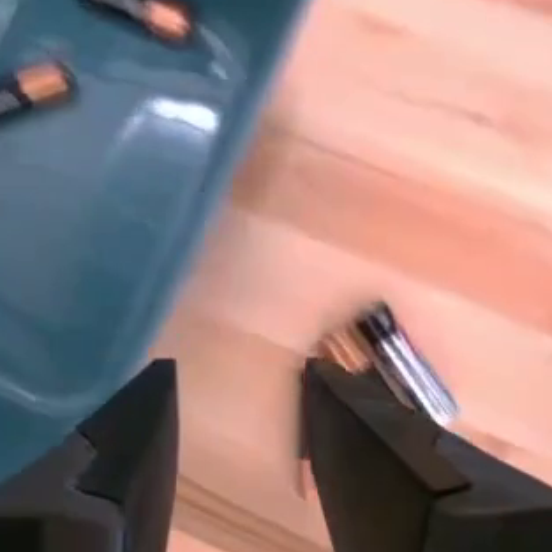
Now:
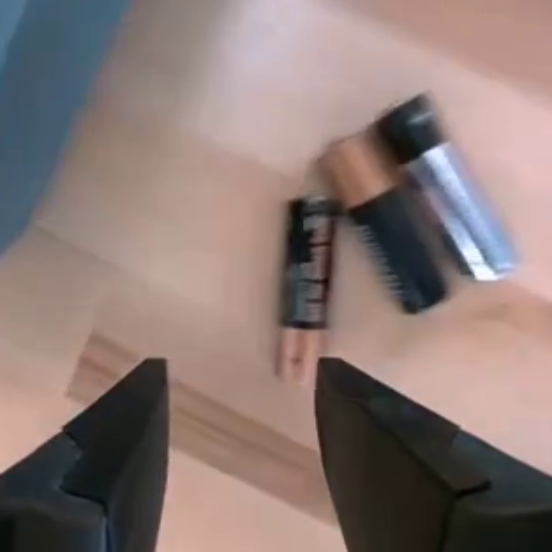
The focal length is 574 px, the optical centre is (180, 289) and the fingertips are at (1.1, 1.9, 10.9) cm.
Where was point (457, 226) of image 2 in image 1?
[415, 387]
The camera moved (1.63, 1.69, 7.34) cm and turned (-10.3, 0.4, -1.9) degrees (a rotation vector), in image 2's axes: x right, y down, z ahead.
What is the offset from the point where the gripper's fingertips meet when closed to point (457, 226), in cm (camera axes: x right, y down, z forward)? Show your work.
In image 1: (415, 387)
Lens distortion: small
With the camera's turn undone = (415, 387) rotated by (10.3, -0.4, 1.9) degrees = (405, 290)
Shift in y = 290 - 226 = 64 px
Pixels from centre = 290 - 289 = 1 px
Depth = (focal length · move down - pixels from centre · move ahead) / shift = (574 · 1.69 - 1 · 7.34) / 64 = (970.06 - 7.34) / 64 = 962.72 / 64 = 15.0 cm
Right of the camera = (x - centre x) · depth / focal length = (457 - 180) · 15.0 / 574 = 7.2 cm
Down from the camera = (y - centre y) · depth / focal length = (226 - 289) · 15.0 / 574 = -1.6 cm
From the fingertips = (right, down, depth) - fingertips = (7.2, -1.6, 15.0) - (1.1, 1.9, 10.9) = (6.1, -3.5, 4.1) cm
Between the fingers? no
